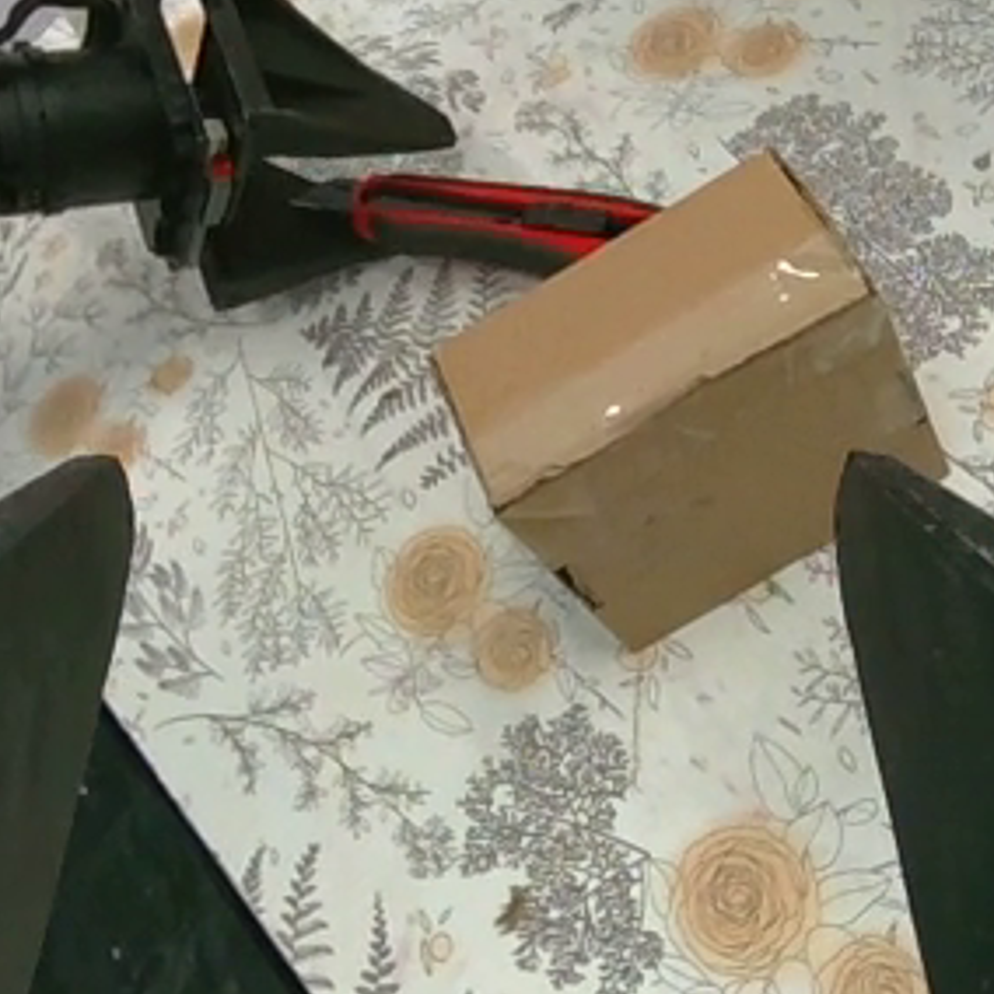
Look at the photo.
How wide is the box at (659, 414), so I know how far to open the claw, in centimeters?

10.7

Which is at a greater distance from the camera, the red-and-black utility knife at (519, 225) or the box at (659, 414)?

red-and-black utility knife

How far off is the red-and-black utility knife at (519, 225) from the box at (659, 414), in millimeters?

175

